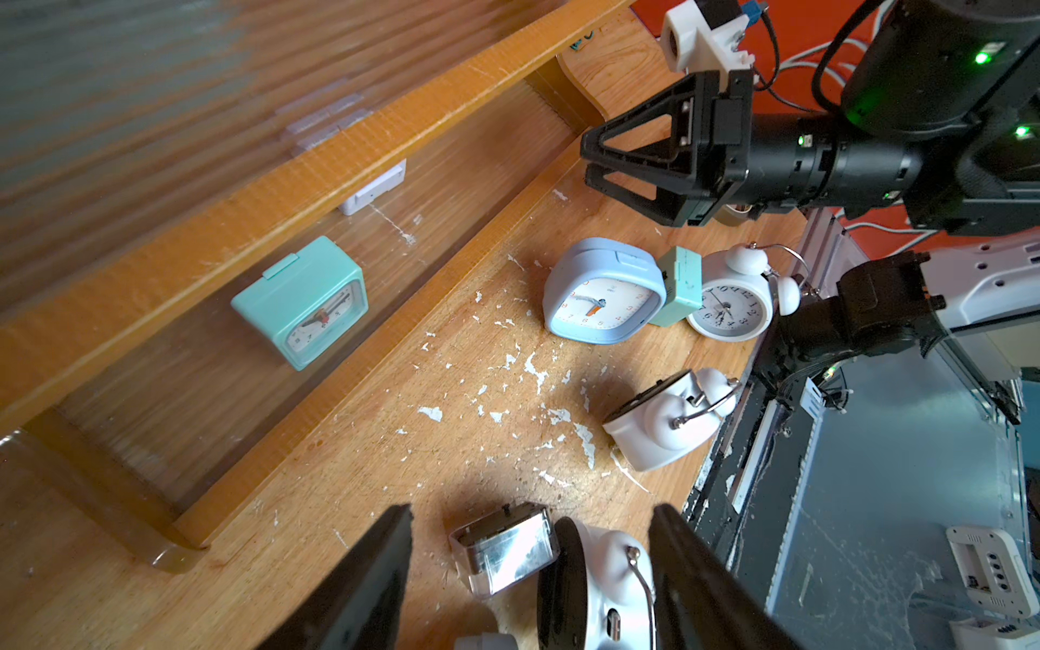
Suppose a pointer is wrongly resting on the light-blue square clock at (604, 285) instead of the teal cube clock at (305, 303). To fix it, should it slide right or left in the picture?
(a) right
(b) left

b

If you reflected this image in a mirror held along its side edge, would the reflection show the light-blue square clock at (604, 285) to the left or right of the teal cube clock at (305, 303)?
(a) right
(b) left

b

